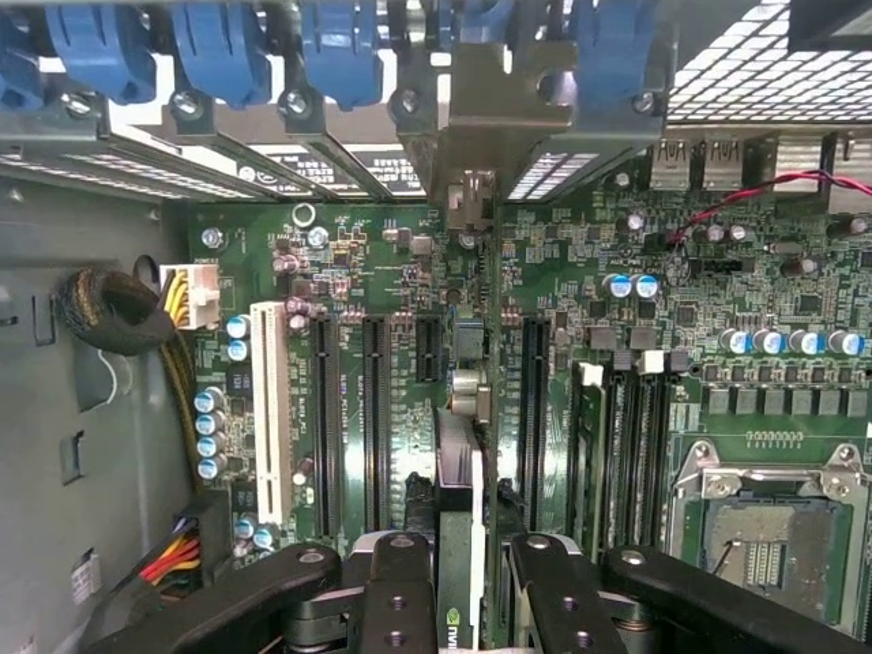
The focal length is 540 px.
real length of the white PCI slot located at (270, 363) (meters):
0.09
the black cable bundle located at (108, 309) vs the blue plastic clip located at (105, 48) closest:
blue plastic clip
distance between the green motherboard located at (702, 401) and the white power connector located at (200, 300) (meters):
0.19
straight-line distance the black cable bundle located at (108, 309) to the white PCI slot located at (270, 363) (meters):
0.06
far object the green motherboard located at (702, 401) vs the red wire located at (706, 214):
green motherboard
